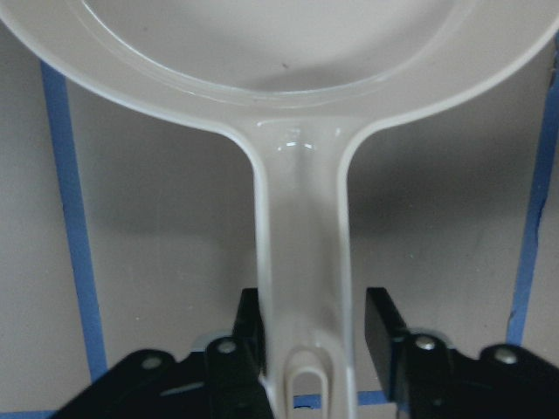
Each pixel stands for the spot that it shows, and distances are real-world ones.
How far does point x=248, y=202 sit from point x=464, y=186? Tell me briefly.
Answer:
About 11.2 centimetres apart.
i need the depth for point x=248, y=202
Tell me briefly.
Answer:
Its depth is about 20.5 centimetres.
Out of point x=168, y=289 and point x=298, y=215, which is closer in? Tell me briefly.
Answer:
That would be point x=298, y=215.
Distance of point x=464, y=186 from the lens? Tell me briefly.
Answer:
21.2 centimetres or so.
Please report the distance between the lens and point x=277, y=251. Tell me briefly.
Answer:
The depth is 14.3 centimetres.
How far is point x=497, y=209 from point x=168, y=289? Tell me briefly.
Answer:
Approximately 17.9 centimetres.
